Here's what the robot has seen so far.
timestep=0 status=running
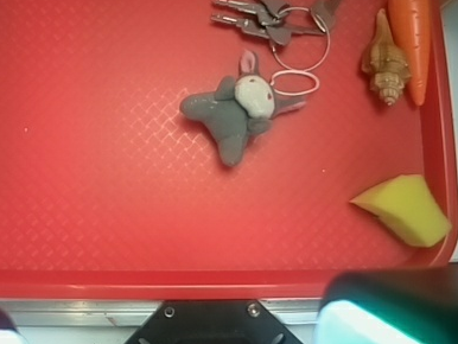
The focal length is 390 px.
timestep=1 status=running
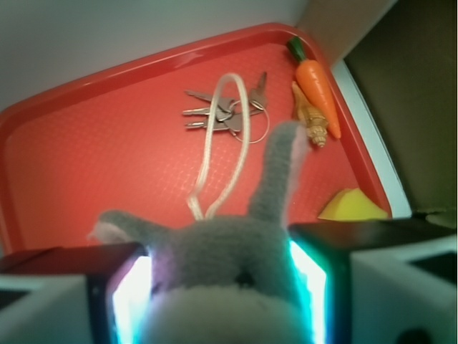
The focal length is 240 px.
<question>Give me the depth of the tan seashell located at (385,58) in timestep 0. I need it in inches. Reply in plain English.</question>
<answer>The depth is 12.0 inches.</answer>
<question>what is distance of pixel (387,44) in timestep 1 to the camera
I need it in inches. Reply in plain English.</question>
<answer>The camera is 9.2 inches from pixel (387,44) in timestep 1.</answer>
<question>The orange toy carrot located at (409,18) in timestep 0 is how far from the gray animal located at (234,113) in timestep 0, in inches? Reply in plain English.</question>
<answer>The distance is about 6.4 inches.</answer>
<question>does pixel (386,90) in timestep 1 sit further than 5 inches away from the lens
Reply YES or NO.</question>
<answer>YES</answer>
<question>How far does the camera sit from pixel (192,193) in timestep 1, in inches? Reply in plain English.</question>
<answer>Its depth is about 10.2 inches.</answer>
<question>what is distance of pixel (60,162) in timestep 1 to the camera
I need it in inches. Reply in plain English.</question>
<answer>That's 10.1 inches.</answer>
